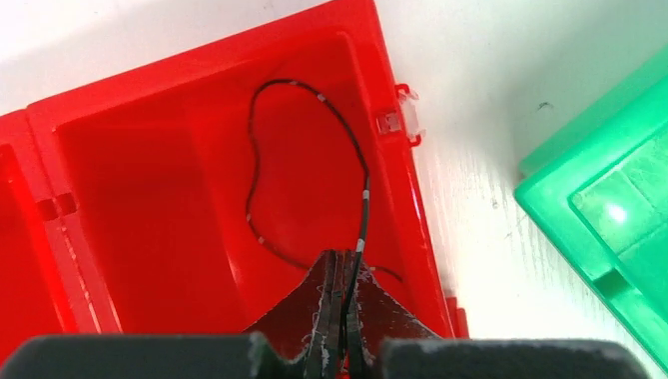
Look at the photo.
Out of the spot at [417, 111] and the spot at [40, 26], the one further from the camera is the spot at [40, 26].
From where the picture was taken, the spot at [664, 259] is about 172 mm away.
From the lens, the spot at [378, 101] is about 119 mm away.
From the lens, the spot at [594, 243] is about 108 mm away.
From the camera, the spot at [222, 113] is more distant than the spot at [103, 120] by 61 mm.
